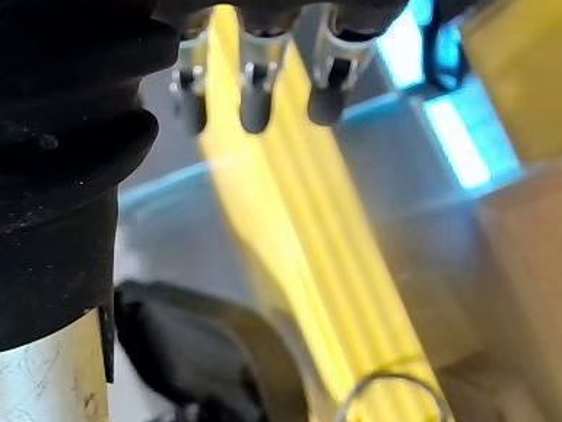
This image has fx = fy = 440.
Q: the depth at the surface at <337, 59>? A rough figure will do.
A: 16 cm
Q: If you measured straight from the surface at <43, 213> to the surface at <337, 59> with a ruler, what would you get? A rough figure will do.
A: 13 cm
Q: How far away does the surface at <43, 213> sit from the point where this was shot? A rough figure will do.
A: 6 cm
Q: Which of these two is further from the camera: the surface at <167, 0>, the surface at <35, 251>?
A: The surface at <167, 0>
